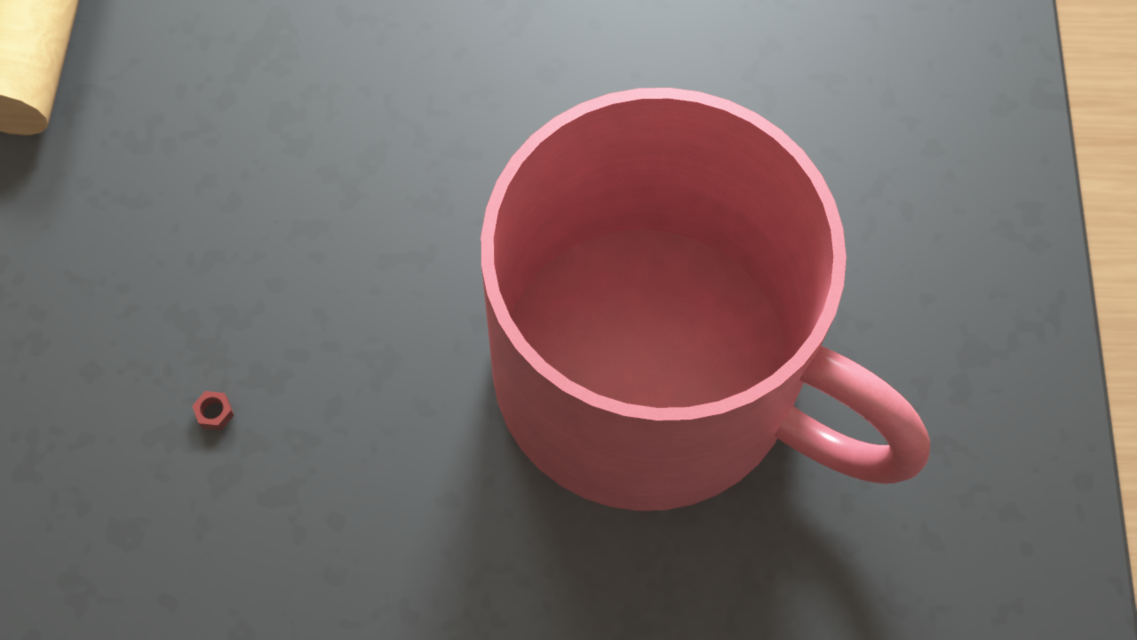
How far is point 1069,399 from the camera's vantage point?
1.439ft

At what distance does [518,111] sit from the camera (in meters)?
0.472

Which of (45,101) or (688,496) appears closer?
(688,496)

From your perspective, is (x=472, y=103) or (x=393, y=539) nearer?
(x=393, y=539)

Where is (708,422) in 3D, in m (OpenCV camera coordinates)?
(0.033, 0.024, 0.355)

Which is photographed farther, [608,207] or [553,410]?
[608,207]

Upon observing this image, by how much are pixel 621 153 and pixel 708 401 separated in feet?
0.253

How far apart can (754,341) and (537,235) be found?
0.234 ft

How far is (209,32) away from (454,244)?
4.28 inches

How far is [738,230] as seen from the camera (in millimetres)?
431

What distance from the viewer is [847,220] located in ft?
1.507

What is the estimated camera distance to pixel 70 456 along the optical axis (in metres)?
0.429

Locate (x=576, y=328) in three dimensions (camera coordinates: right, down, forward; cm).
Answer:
(0.2, 0.2, 44.1)

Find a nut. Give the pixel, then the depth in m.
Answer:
(206, 402), 0.432 m

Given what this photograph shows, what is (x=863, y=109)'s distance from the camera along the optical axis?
0.474m

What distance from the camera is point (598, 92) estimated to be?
1.558ft

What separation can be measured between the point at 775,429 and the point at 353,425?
120 mm

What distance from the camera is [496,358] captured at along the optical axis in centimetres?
39.5
